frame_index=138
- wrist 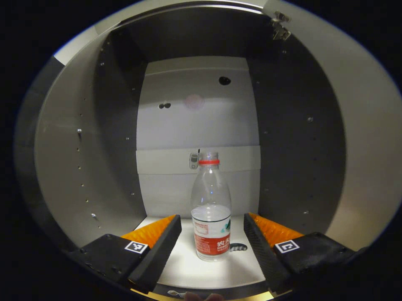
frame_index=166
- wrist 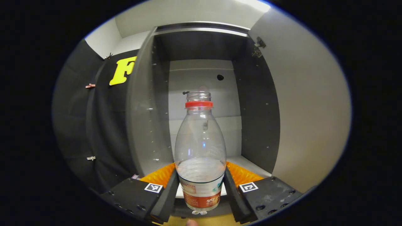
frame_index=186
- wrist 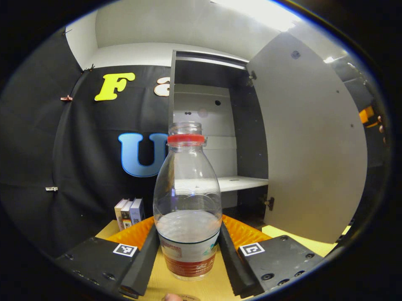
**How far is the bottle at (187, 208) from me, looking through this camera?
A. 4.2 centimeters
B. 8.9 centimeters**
B

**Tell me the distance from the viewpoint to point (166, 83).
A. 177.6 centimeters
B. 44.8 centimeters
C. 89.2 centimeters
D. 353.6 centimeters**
C

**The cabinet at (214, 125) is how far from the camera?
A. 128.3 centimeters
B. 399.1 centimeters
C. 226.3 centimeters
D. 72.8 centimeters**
D

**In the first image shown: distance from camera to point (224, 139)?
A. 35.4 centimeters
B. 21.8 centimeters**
A

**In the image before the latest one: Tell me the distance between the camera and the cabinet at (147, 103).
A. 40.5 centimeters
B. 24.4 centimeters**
B

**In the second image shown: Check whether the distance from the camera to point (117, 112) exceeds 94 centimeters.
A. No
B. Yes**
A

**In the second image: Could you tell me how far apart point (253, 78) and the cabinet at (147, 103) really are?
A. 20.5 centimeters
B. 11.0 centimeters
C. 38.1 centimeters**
C

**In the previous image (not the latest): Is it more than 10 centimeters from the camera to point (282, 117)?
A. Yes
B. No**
A

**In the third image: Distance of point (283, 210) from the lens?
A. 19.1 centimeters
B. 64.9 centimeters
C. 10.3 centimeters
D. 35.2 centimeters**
D

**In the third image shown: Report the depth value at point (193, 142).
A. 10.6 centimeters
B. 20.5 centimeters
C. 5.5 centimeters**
A

